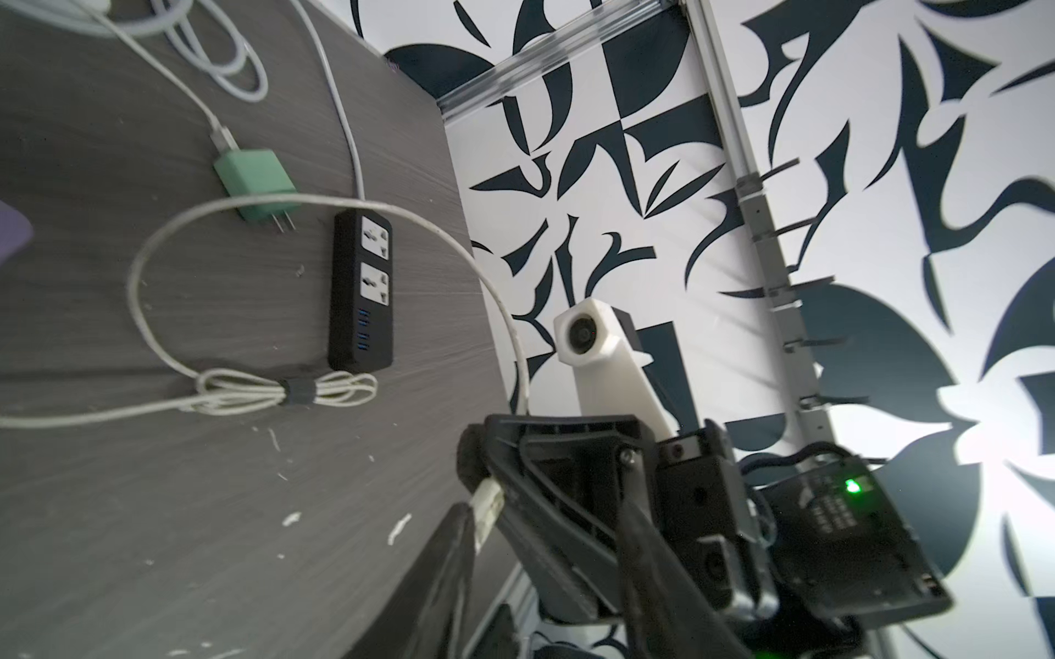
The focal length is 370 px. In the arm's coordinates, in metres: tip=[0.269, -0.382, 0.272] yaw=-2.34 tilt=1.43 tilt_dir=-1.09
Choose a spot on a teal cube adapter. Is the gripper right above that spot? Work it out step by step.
Teal cube adapter: at (250, 170)
Going straight down, the gripper lands at: (41, 599)
Offset right in the picture ≈ -0.062 m (measured parallel to the ground, though from here the point appears right of the landing spot)
Offset up in the picture ≈ 0.246 m
Picture right, in the arm's axes = (cos(yaw), sin(yaw)) = (cos(-2.34), sin(-2.34)) = (-0.696, -0.718)
Picture up, in the arm's axes = (-sin(yaw), cos(yaw)) = (0.718, -0.696)
Move = offset right × picture right + offset up × picture up = -0.062 × (-0.696, -0.718) + 0.246 × (0.718, -0.696) = (0.220, -0.127) m
New position = tip + move = (0.269, -0.382) + (0.220, -0.127) = (0.489, -0.509) m
Length of the move = √(0.220² + (-0.127)²) = 0.254 m
Lined up (within 0.02 m)? 0.254 ≥ 0.02, so no
